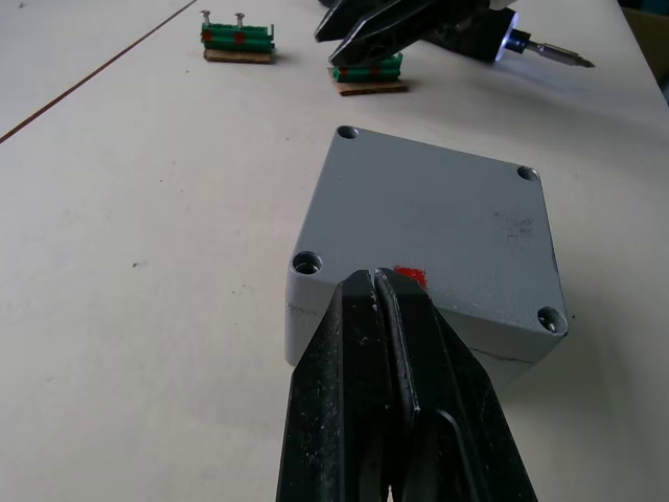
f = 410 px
closest between the spot at (436,91) and the lid seen at (439,225): The lid seen at (439,225).
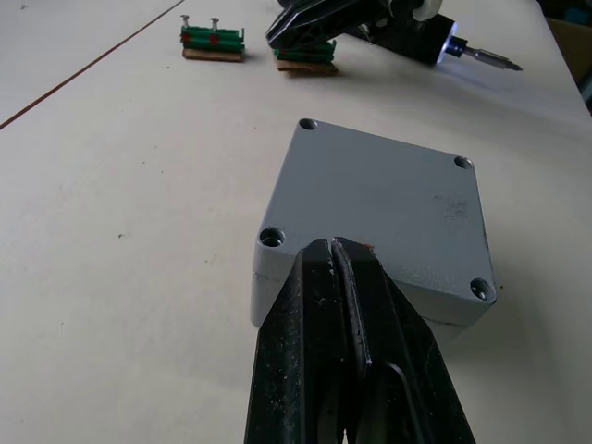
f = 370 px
closest between the spot at (245,181) and the lid seen at (385,208): The lid seen at (385,208).
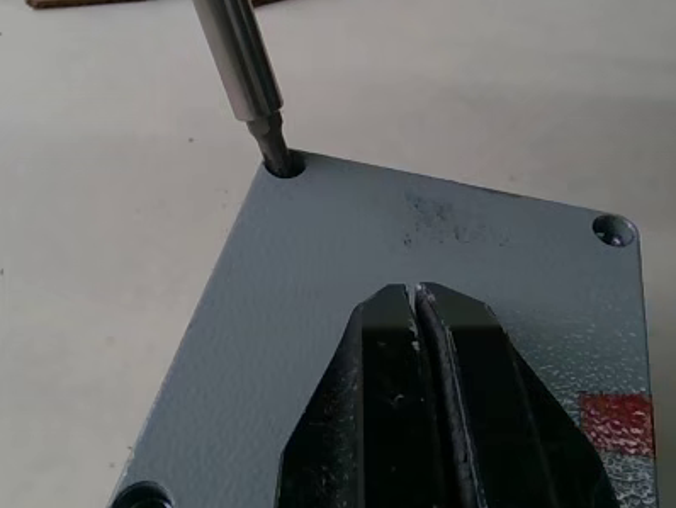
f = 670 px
closest between the spot at (65,430) and the spot at (540,73): The spot at (65,430).
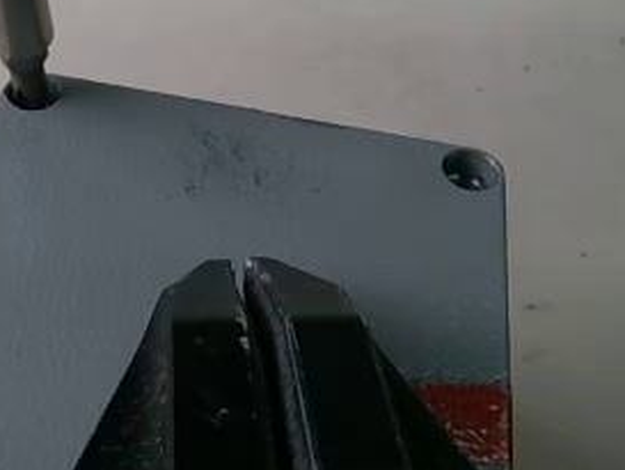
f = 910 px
closest between the spot at (319,49) and the spot at (472,253): The spot at (472,253).
